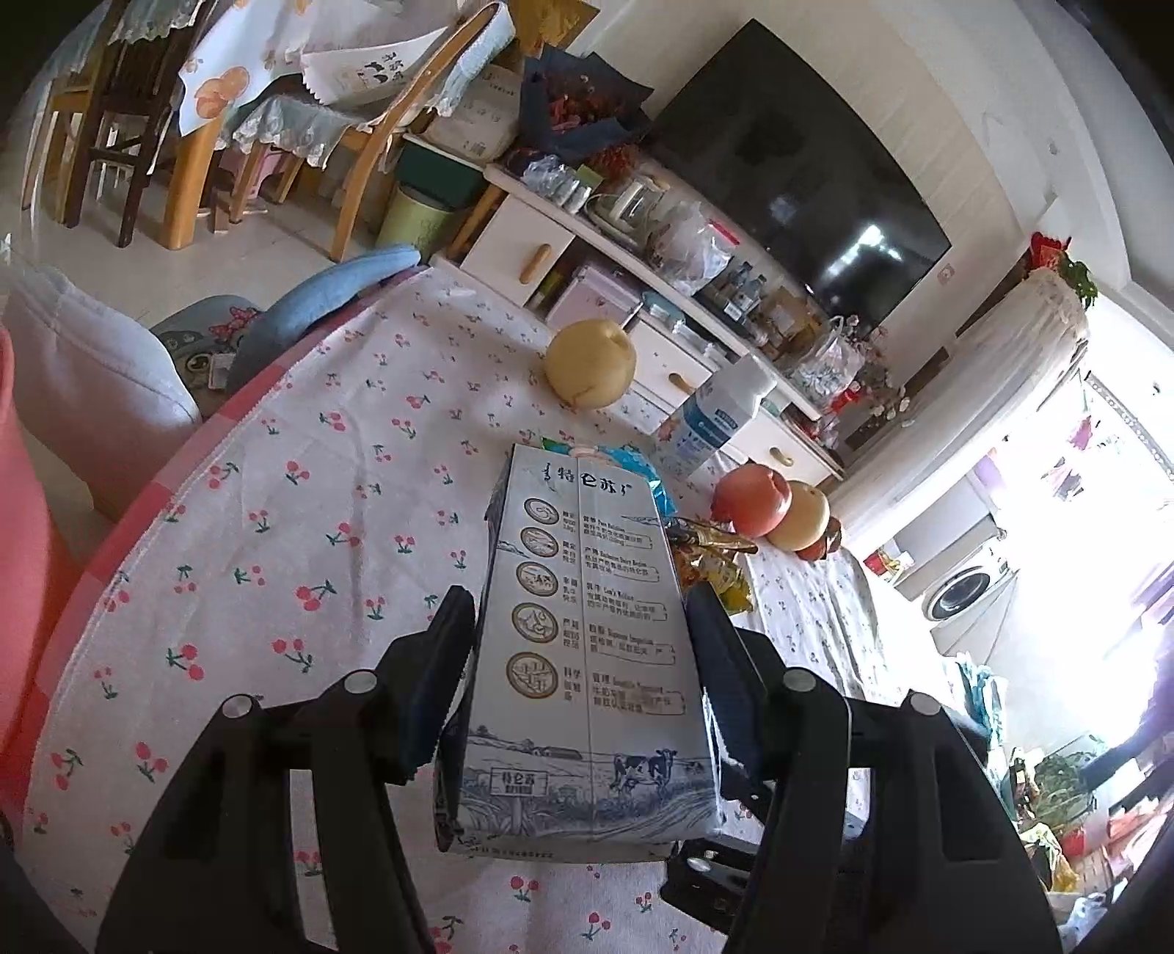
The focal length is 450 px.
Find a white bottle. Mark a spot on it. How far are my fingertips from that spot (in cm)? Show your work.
Where the fingertips would meet: pixel (579, 597), depth ≈ 13.1 cm
White bottle: pixel (723, 405), depth ≈ 37.9 cm
Forward = object depth − fingertip depth = 37.9 − 13.1 = 24.8 cm
Right of the fingertips ≈ 12.7 cm
Down from the fingertips ≈ -10.0 cm
Total distance = √(forward² + right² + down²) = √(24.8² + 12.7² + (-10.0)²) = 29.6 cm
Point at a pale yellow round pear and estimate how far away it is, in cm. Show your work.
Position in the image: (588, 362)
Opposite edges: (550, 384), (631, 343)
Apparent span = √((631 − 550)² + (384 − 343)²) = 91 px
True span ≈ 7.8 cm
Depth = focal length × true span / apparent span = 450 × 7.8 / 91 = 38.6 cm
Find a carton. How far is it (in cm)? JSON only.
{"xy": [572, 750], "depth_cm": 7.4}
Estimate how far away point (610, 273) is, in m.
1.273
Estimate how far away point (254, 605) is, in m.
0.140
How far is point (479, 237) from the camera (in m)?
1.181
